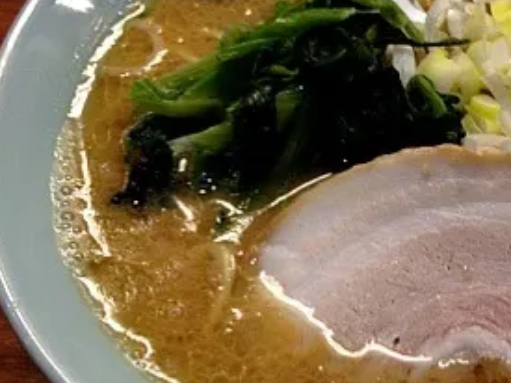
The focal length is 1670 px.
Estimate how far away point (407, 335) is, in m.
0.382
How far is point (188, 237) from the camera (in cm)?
40.5
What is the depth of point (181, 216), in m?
0.409
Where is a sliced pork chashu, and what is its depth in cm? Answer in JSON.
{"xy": [469, 255], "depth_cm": 39.1}
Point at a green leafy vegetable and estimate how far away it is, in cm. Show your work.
Pixel: (288, 97)
Edges: (125, 153), (422, 45)
Size in pixels = √((422 − 125)² + (153 − 45)²) = 316 px
Real size ≈ 7.8 cm
Depth = focal length × real size / size in pixels = 1670 × 7.8 / 316 = 41.2 cm
